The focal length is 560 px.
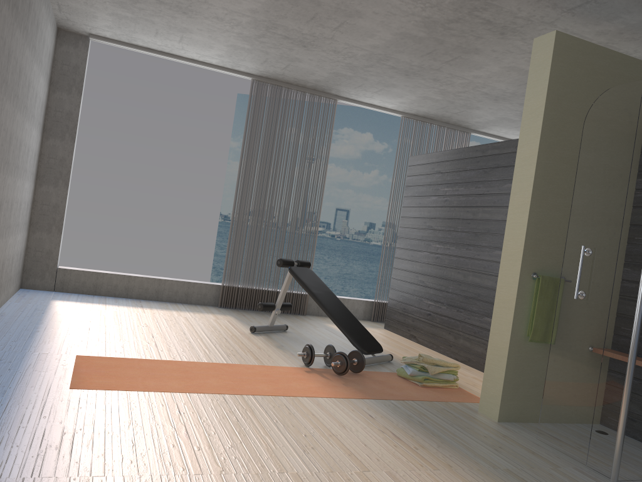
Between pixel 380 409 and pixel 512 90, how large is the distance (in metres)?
3.77

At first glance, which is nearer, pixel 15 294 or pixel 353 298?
pixel 15 294

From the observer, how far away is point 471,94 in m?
6.02

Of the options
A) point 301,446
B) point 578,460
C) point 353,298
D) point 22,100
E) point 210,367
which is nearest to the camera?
point 301,446

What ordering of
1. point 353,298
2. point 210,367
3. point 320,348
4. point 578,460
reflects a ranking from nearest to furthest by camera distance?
point 578,460 → point 210,367 → point 320,348 → point 353,298

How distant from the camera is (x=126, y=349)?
4.00 metres

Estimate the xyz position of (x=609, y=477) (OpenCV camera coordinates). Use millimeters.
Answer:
(1445, 1181, 2782)

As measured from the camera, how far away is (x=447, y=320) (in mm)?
5663

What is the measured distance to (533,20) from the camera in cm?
400

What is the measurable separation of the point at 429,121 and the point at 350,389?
4613mm

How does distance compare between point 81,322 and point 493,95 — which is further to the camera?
point 493,95

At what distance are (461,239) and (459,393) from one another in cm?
194

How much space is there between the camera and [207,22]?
16.4 feet

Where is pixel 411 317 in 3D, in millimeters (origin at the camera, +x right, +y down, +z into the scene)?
(1028, 865, 6312)

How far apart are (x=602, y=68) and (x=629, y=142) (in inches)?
38.9

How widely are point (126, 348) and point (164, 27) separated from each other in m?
3.11

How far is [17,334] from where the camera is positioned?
13.0 feet

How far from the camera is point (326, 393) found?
3602 mm

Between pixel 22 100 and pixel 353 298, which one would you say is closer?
pixel 22 100

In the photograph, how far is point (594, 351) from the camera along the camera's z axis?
297cm

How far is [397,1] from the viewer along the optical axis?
402 cm

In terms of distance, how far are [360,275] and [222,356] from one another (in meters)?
32.1

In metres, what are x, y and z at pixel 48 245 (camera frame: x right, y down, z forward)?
(-2.91, 0.04, 5.95)
